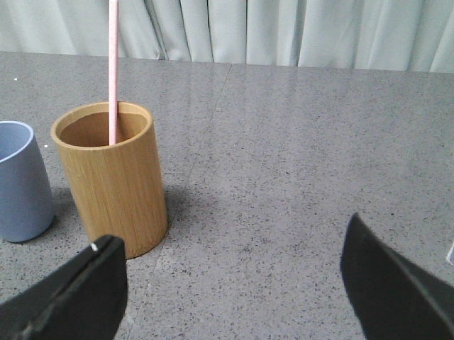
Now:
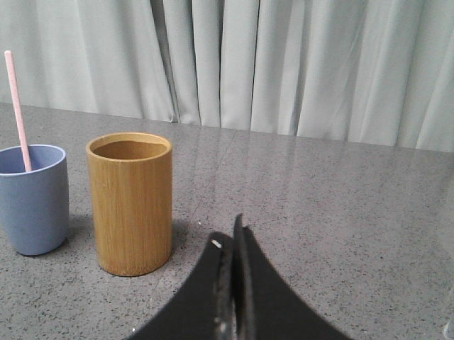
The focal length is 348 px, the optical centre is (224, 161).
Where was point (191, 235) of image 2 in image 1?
[187, 203]
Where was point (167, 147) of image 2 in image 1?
[148, 120]
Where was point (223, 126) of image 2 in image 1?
[216, 60]
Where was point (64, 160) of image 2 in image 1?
[32, 141]
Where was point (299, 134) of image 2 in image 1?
[300, 64]
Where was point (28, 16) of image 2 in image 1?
out of view
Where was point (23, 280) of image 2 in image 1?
[13, 273]
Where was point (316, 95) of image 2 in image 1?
[320, 18]
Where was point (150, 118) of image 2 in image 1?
[135, 56]
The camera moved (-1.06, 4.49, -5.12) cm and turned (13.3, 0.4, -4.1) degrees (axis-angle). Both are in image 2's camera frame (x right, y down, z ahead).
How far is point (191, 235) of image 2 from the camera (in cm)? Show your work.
Match in image 1: (187, 203)
Lens distortion: small
With the camera's turn undone = (187, 203) rotated by (-13.3, -0.4, 4.1) degrees = (176, 286)
Shift in y = 286 - 235 = 51 px
Pixels from centre = 286 - 161 = 125 px
Depth = (focal length * move down - pixels from centre * move ahead) / shift = (348 * 4.49 - 125 * (-5.12)) / 51 = (1562.52 - (-640)) / 51 = 2202.52 / 51 = 43.2 cm
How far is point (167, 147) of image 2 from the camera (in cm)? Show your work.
Match in image 1: (148, 120)
Lens distortion: small
With the camera's turn undone = (148, 120) rotated by (-13.3, -0.4, 4.1) degrees = (146, 196)
Shift in y = 196 - 147 = 49 px
Pixels from centre = 196 - 161 = 35 px
Depth = (focal length * move down - pixels from centre * move ahead) / shift = (348 * 4.49 - 35 * (-5.12)) / 49 = (1562.52 - (-179.2)) / 49 = 1741.72 / 49 = 35.5 cm
